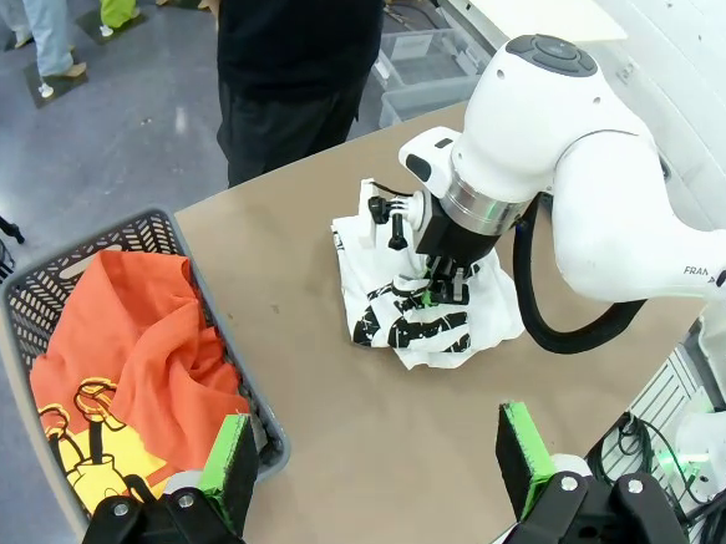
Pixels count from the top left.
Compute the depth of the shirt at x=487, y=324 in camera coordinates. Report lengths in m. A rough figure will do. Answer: approx. 0.55 meters
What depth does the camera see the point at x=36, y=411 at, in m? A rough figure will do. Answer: approx. 0.34 meters
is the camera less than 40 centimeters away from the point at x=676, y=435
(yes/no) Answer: no
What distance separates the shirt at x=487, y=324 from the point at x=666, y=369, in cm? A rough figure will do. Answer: approx. 59 centimeters
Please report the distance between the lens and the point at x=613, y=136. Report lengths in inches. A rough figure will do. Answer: approx. 10 inches
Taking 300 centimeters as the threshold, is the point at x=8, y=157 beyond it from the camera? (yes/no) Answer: no
